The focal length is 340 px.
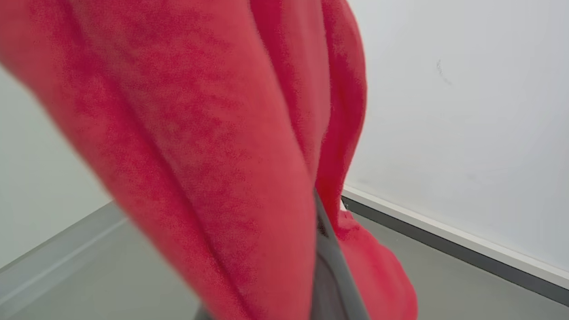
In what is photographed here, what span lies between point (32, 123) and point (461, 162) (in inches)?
30.03

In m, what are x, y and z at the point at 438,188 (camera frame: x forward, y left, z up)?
(0.625, -0.291, -0.054)

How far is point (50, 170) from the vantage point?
2.085 feet

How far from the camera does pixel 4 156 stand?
570 mm

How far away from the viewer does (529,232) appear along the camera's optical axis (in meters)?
0.540

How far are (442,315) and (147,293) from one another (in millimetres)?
560

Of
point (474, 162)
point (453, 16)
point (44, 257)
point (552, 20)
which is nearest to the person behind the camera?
point (552, 20)

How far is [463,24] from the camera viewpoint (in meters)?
0.456

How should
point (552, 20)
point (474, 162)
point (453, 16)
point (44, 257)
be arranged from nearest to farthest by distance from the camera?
point (552, 20), point (453, 16), point (474, 162), point (44, 257)

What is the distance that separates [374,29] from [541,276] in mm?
504

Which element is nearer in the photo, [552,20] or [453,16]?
[552,20]

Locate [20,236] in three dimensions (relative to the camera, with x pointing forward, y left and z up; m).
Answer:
(0.621, 0.504, -0.147)

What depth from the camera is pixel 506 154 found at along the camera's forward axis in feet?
1.654

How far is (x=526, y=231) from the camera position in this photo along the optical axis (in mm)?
544

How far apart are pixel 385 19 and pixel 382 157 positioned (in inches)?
10.66

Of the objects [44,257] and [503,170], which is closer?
[503,170]

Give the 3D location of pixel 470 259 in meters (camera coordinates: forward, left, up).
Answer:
(0.630, -0.359, -0.193)

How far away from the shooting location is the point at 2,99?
0.548 metres

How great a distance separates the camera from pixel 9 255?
61.3 cm

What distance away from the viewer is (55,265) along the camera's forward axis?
2.241 feet

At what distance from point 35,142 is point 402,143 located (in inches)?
26.80

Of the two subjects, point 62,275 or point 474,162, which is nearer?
point 474,162

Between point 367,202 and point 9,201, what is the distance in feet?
2.318
